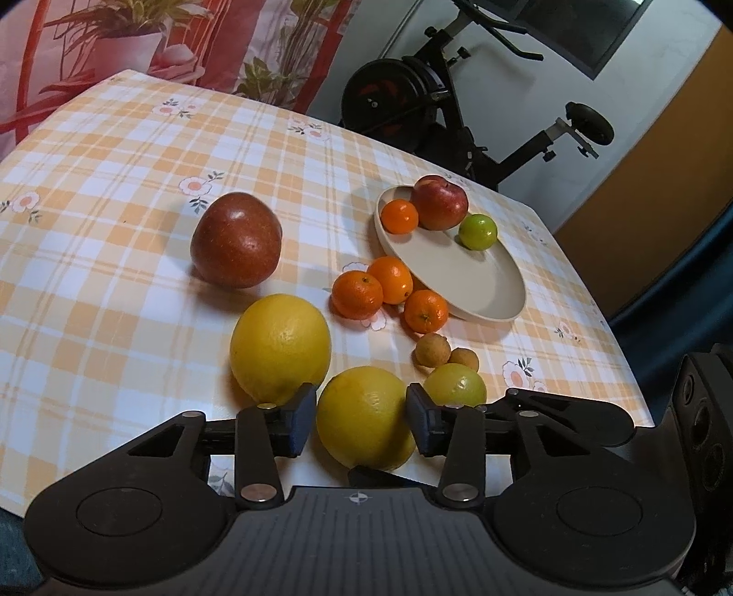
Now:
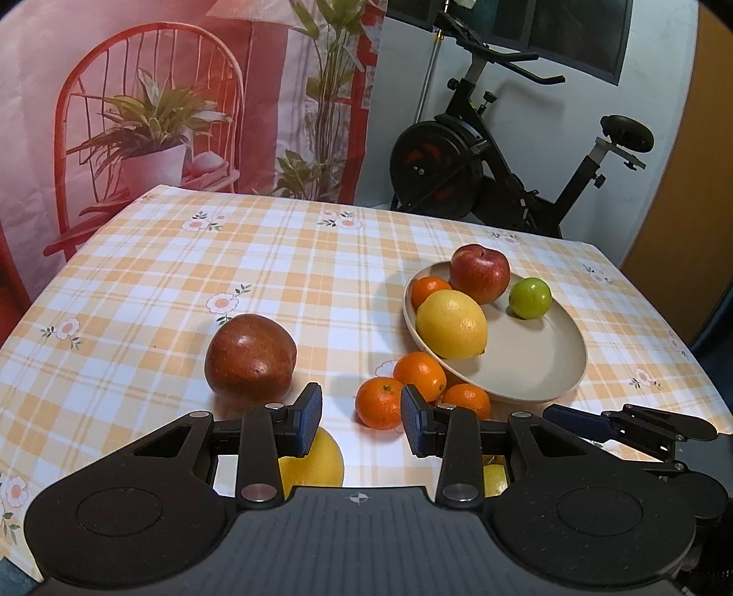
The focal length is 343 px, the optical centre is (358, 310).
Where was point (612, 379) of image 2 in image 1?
[540, 323]
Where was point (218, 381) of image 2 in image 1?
[210, 252]
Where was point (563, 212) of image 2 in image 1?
[505, 173]
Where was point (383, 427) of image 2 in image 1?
[355, 319]
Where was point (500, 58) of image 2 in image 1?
[486, 22]
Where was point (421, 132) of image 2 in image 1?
[384, 68]
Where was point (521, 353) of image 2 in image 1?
[466, 280]
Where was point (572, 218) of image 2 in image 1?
[512, 182]
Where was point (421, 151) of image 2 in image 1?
[379, 86]
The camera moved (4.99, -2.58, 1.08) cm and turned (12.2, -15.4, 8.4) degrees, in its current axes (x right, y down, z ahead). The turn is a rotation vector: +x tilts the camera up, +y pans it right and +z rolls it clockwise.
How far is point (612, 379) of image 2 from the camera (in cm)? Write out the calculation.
Same point in image 1: (540, 323)
Lens distortion: too large to triangulate
Estimated depth ≈ 29.3 cm
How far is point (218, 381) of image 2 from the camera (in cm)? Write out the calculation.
Same point in image 1: (210, 252)
Lens distortion: too large to triangulate
Estimated depth ≈ 19.2 cm
